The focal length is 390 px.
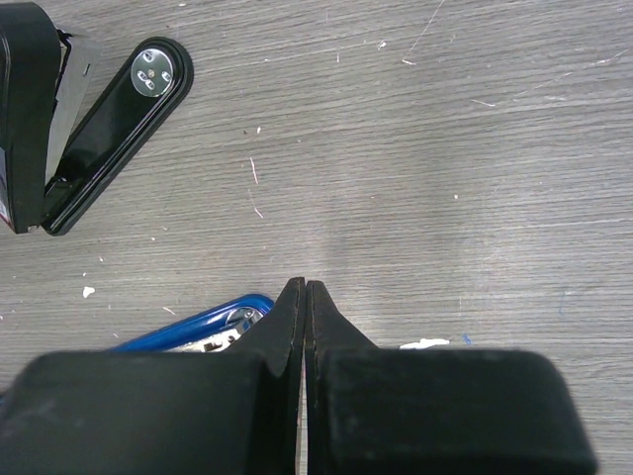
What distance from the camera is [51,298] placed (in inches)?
11.28

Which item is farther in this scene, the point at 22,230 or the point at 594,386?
the point at 22,230

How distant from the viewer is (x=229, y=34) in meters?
0.24

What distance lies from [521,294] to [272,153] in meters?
0.17

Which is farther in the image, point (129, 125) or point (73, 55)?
point (129, 125)

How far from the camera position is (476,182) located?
22.2cm

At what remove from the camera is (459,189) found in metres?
0.22

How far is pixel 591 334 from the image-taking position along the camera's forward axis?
0.725 ft

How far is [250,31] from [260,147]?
0.07 metres

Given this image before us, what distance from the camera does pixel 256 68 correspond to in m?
0.24

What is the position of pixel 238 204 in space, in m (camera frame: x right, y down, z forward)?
(-0.046, -0.024, 0.250)

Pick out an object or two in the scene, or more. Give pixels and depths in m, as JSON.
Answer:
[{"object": "blue stapler", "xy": [199, 328], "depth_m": 0.259}, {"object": "black stapler", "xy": [89, 130], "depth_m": 0.255}]

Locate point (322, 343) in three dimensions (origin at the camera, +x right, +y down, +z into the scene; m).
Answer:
(0.003, 0.022, 0.084)

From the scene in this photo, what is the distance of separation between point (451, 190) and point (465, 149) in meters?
0.02

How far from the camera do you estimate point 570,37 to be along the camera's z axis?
0.20 m

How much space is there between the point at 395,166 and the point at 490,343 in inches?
4.75

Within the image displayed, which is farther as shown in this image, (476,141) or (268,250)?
(268,250)

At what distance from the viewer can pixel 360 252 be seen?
0.786 ft
